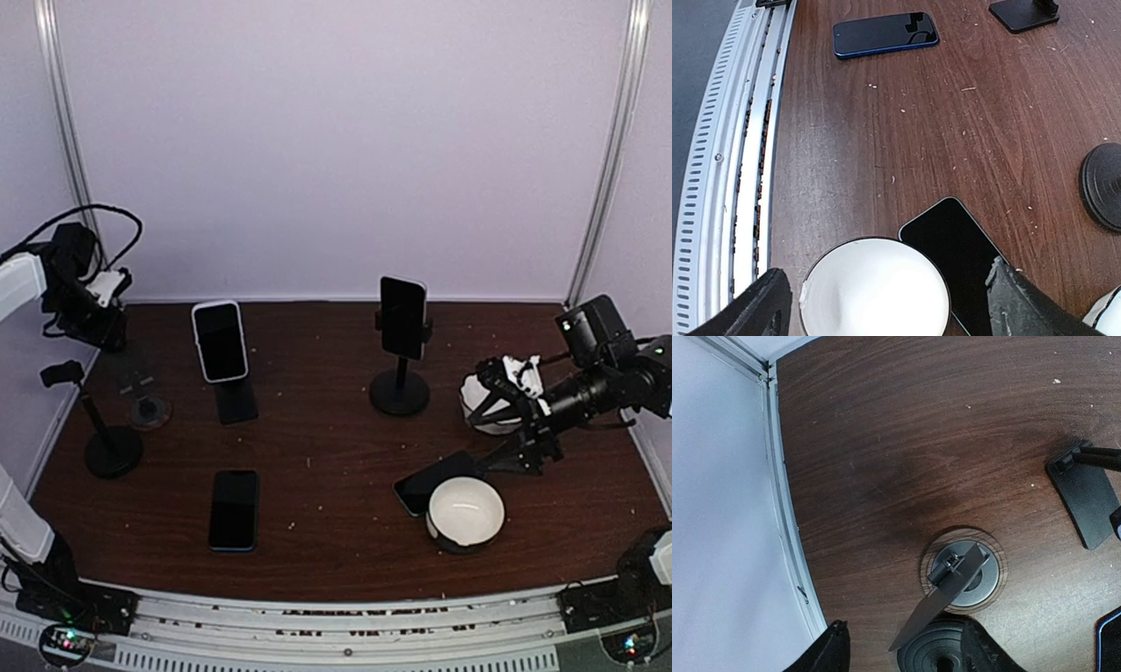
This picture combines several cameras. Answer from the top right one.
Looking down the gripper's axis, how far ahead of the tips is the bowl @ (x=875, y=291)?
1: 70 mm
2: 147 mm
1

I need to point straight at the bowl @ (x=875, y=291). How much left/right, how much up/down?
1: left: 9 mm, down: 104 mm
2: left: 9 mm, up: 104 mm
1

